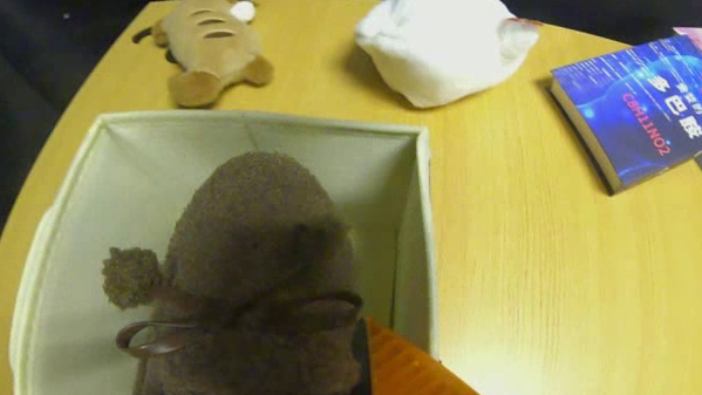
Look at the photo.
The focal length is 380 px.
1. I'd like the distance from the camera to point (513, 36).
31.3 cm
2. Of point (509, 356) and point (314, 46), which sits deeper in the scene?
point (314, 46)
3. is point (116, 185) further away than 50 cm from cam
no
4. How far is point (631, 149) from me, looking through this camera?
32.8 cm
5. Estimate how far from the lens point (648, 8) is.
47.7 cm
